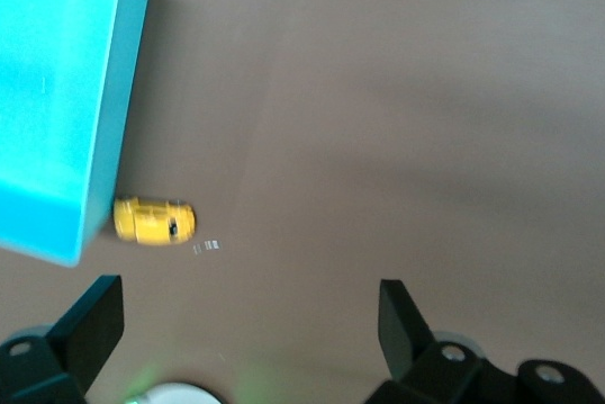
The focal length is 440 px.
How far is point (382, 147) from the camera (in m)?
0.53
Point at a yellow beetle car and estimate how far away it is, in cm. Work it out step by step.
Location: (144, 221)
Edges: (114, 218), (194, 225)
Apparent size = √((194 − 114)² + (225 − 218)²) = 80 px
Real size ≈ 10.6 cm
Depth = focal length × real size ÷ apparent size = 440 × 10.6 ÷ 80 = 58.3 cm
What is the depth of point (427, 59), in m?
0.49
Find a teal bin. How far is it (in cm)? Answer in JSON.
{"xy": [29, 27], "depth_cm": 52.6}
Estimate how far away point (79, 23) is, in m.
0.52
